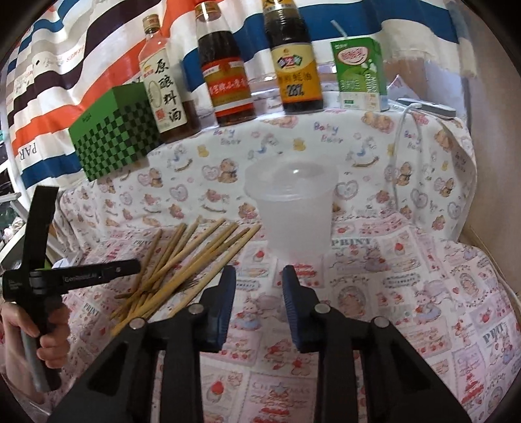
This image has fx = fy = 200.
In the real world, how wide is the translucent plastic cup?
74 millimeters
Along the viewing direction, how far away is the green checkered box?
227 millimeters
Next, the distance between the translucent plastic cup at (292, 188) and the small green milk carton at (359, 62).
205 millimeters
